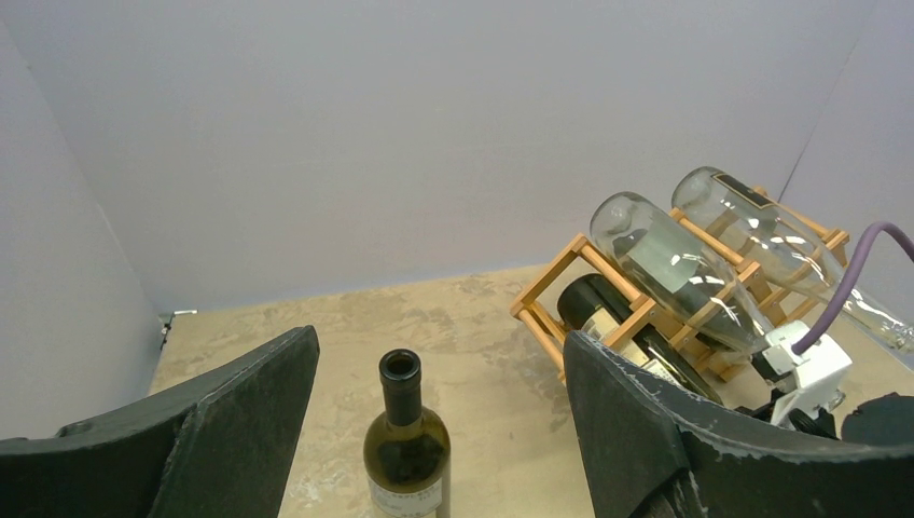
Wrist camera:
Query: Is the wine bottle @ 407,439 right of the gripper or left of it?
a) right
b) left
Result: b) left
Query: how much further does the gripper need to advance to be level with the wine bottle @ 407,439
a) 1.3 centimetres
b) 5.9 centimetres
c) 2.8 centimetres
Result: b) 5.9 centimetres
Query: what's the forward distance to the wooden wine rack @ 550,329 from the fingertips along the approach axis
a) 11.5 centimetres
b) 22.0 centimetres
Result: b) 22.0 centimetres
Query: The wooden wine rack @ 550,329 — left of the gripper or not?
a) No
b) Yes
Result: a) No
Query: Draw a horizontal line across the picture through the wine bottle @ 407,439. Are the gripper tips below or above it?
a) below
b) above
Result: b) above
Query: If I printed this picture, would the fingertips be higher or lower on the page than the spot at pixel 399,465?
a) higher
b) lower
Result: a) higher
